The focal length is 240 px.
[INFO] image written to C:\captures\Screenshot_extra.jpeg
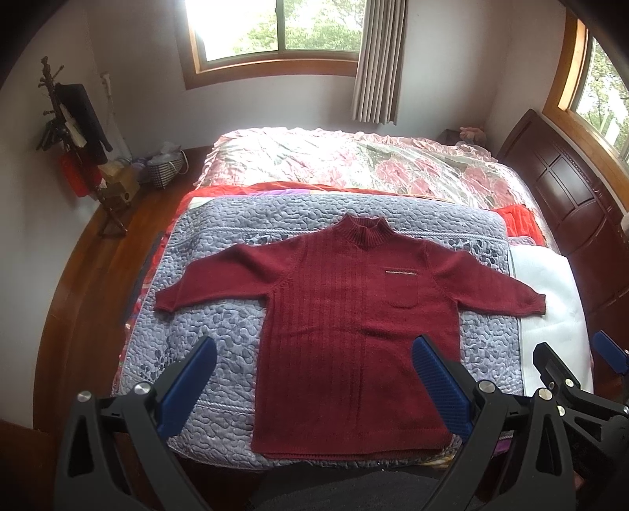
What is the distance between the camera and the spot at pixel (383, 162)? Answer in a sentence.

The camera is separated from the spot at pixel (383, 162) by 122 centimetres.

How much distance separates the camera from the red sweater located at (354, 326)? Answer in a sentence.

The range from the camera to the red sweater located at (354, 326) is 53 centimetres.

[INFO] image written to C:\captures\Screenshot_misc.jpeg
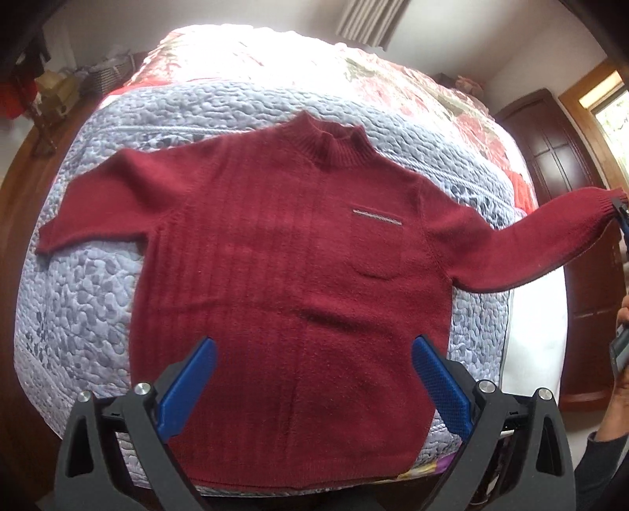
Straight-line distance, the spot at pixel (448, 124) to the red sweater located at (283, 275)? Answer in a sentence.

In the real scene, the spot at pixel (448, 124) and the red sweater located at (283, 275) are separated by 109 centimetres, point to point.

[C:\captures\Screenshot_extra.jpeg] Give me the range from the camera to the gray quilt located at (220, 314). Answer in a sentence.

From where the picture was taken, the gray quilt located at (220, 314) is about 53 centimetres away.

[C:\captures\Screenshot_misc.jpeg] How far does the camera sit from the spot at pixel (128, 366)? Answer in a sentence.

The camera depth at the spot at pixel (128, 366) is 22 centimetres.

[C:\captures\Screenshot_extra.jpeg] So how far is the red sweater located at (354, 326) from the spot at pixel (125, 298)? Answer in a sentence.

Taking depth into account, the red sweater located at (354, 326) and the spot at pixel (125, 298) are 156 centimetres apart.

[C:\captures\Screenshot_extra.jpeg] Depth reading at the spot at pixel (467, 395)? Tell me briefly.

The spot at pixel (467, 395) sits 7 centimetres from the camera.

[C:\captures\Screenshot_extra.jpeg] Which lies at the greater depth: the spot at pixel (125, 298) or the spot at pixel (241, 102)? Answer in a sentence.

Of the pair the spot at pixel (125, 298) and the spot at pixel (241, 102), the one farther out is the spot at pixel (241, 102).

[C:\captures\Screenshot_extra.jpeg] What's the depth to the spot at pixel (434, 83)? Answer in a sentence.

Relative to the camera, the spot at pixel (434, 83) sits at a depth of 131 centimetres.

